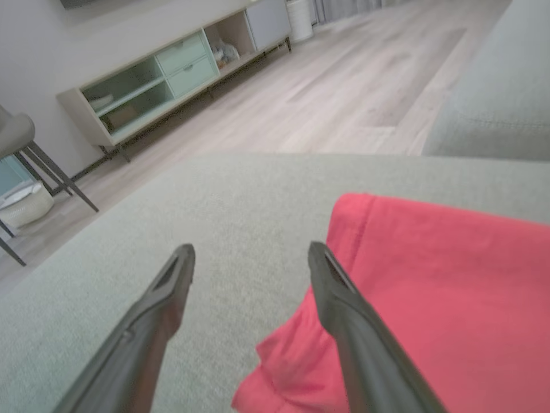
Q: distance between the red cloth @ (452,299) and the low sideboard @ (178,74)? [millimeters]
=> I get 2156mm.
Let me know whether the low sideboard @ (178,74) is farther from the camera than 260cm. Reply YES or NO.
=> NO
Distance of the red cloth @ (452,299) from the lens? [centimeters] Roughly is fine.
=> Depth: 12cm.
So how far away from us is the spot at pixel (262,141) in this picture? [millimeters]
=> The depth is 1366mm.
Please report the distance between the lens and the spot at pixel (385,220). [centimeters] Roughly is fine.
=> 14cm from the camera.
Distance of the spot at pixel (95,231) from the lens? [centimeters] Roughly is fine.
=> It's 37cm away.
